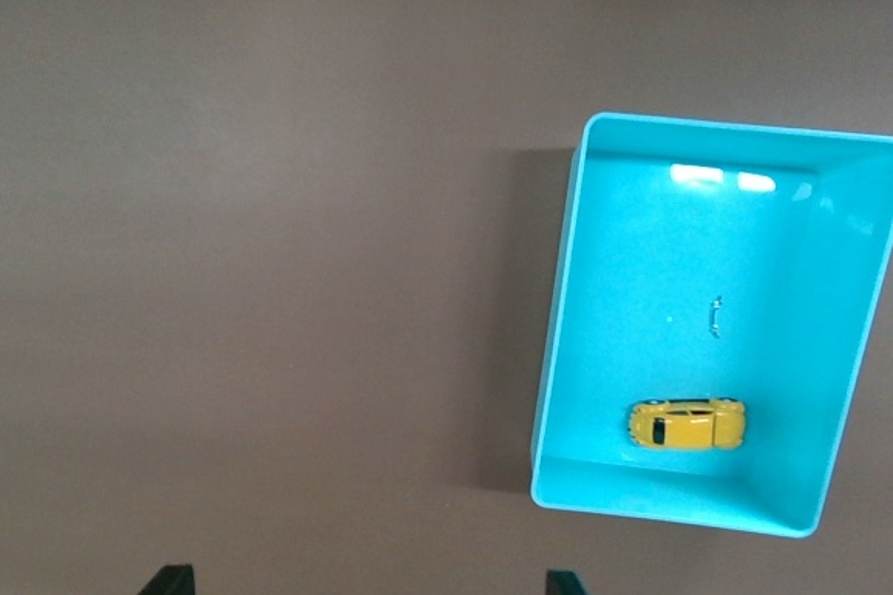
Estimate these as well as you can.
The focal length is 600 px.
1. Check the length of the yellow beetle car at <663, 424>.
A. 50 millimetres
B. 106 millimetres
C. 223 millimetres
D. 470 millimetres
B.
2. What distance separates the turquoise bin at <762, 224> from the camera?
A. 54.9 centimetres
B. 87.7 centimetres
A.
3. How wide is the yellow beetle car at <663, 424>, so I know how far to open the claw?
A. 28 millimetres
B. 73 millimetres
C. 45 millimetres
C.
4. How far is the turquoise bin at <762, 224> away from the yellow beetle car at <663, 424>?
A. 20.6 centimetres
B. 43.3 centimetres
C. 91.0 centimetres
A.
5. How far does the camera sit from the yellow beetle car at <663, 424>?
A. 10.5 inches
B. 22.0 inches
B.
